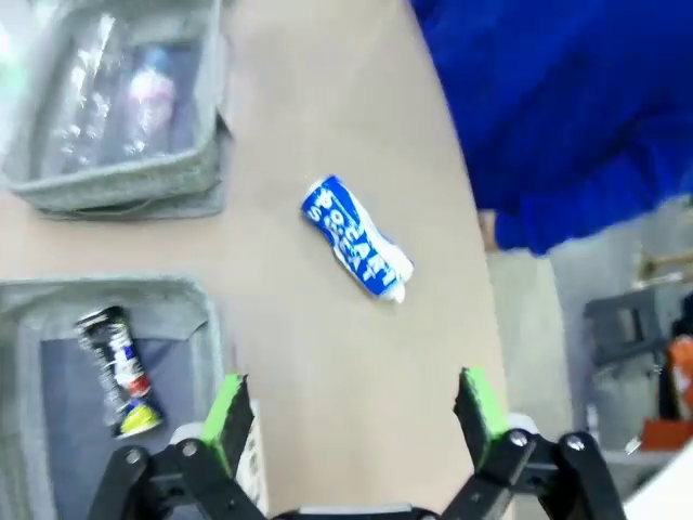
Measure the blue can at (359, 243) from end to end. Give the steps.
Real size ≈ 13.8 cm
Edge pixels: (311, 187), (404, 294)
Apparent size = √((404 − 311)² + (294 − 187)²) = 142 px
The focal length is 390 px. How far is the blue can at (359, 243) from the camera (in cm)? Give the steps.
Distance = focal length × real size / apparent size = 390 × 13.8 / 142 = 37.9 cm
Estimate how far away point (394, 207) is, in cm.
45.0
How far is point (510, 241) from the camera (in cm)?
59.7
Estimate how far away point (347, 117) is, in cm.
47.4
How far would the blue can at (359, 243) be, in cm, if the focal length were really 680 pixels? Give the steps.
Distance = focal length × real size / apparent size = 680 × 13.8 / 142 = 66.1 cm
